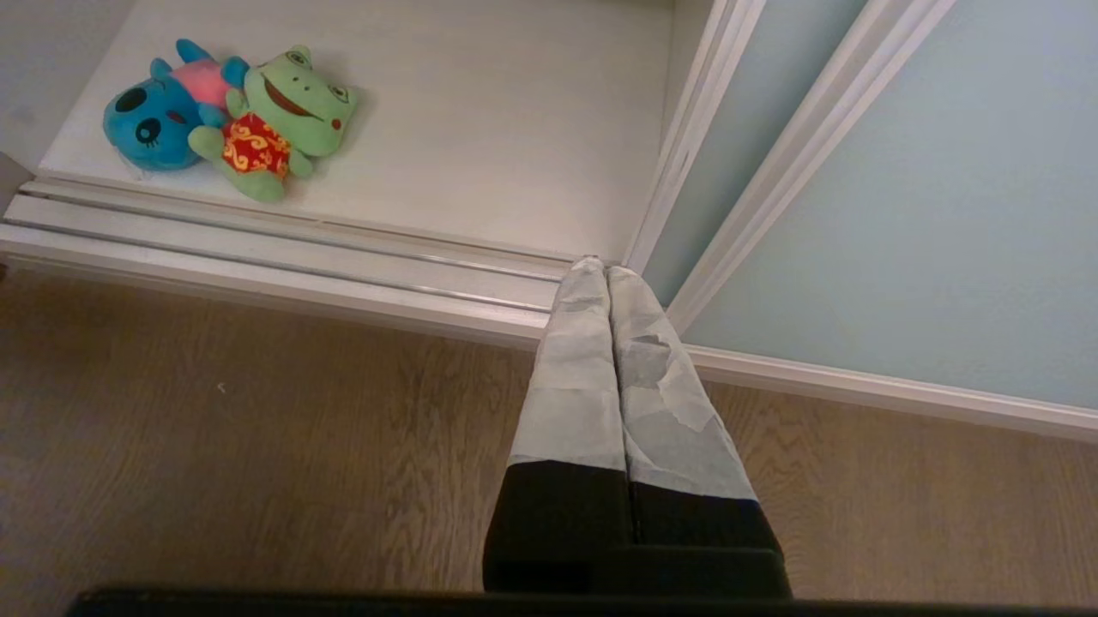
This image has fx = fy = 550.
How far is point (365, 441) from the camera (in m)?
0.71
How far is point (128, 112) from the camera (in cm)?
64.8
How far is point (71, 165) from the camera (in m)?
0.72
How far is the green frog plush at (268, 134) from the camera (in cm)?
68.8
